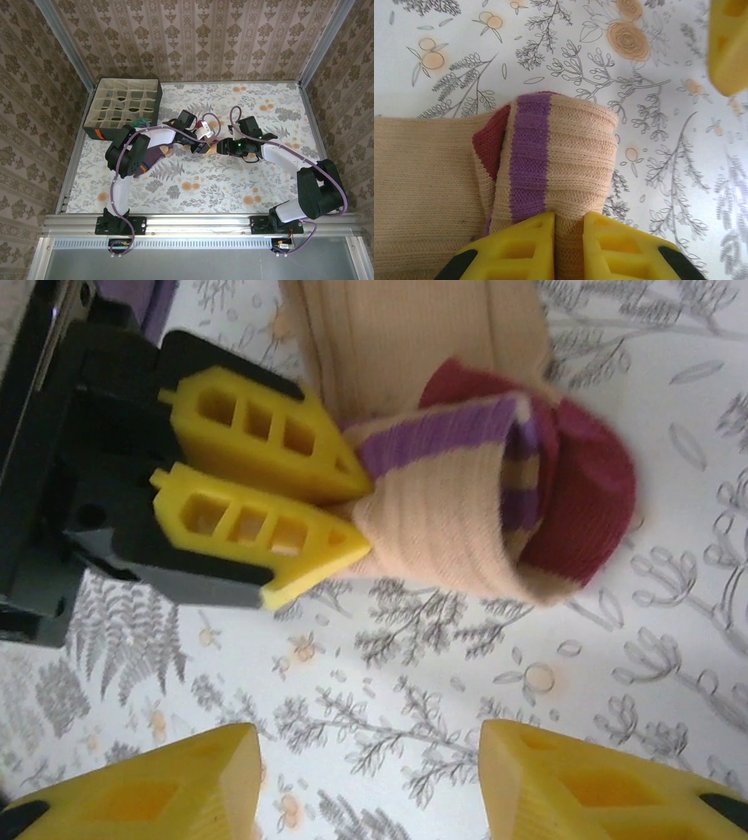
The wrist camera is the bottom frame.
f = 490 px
Input: What forward distance along the gripper's axis separates the fingertips from the peach sock at (448, 533)?
Output: 43 millimeters
Input: Would a move to the left bring the gripper in line with the peach sock at (448, 533)?
Output: no
Input: What's the range from the camera to the purple sock at (149, 282)?
Output: 234 millimeters
Input: gripper has to go right for the purple sock at (149, 282)?
Output: no
